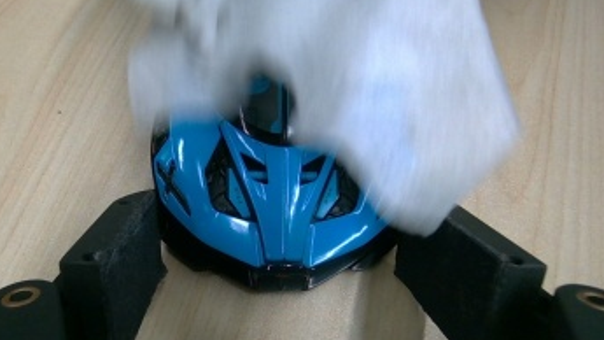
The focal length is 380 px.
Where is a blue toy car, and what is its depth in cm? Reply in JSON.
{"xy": [268, 219], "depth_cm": 8.2}
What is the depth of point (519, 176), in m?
0.12
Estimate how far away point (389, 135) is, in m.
0.07
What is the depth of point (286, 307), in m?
0.10
